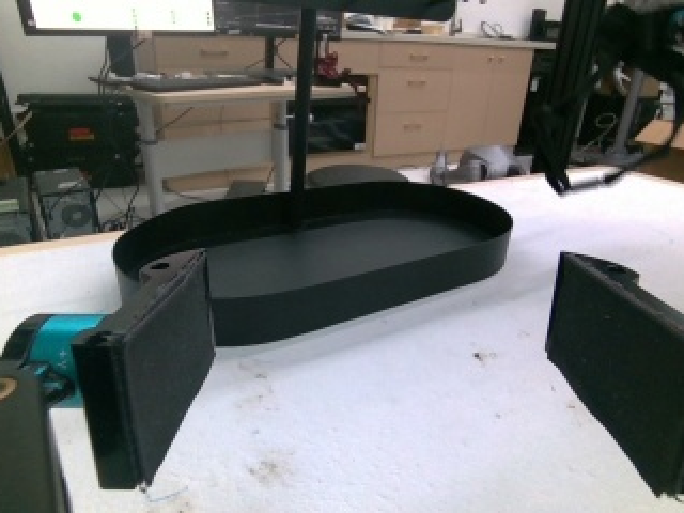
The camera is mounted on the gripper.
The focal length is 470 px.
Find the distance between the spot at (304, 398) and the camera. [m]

0.222 m.

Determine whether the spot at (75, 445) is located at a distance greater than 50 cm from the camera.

No.

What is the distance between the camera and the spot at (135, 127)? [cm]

249.8 cm.

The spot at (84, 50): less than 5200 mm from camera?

Yes.

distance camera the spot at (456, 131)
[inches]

112.3 in.

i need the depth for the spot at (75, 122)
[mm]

2412 mm.

